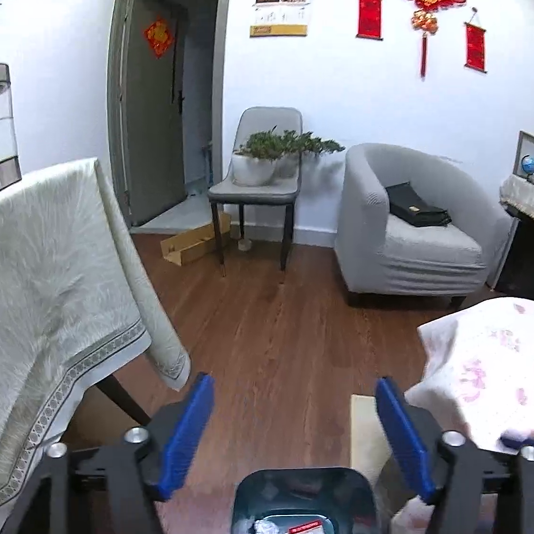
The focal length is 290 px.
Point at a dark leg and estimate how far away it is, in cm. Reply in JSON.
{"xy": [290, 207], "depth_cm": 123.0}
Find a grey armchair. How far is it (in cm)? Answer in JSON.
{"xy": [386, 254], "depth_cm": 105.4}
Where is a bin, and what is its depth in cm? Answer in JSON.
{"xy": [288, 497], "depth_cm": 51.7}
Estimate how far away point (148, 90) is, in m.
1.61
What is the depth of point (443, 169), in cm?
126.3
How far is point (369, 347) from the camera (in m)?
1.06
